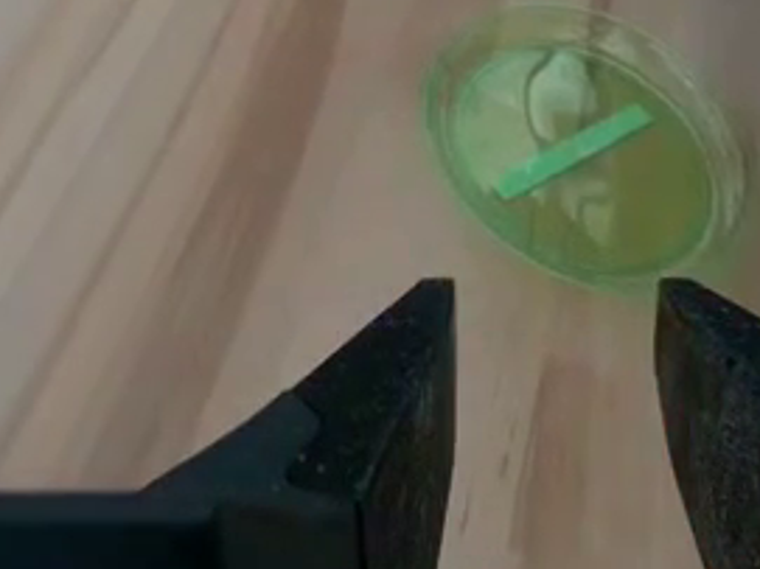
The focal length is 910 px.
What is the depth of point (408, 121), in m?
0.39
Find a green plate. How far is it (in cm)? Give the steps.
Location: (584, 147)
Edge pixels: (474, 25), (686, 263)
Size in the image = √((686 − 474)² + (263 − 25)²) = 319 px
Real size ≈ 15.1 cm
Depth = focal length × real size / size in the image = 910 × 15.1 / 319 = 43.1 cm
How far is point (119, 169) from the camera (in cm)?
33.4
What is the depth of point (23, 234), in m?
0.31
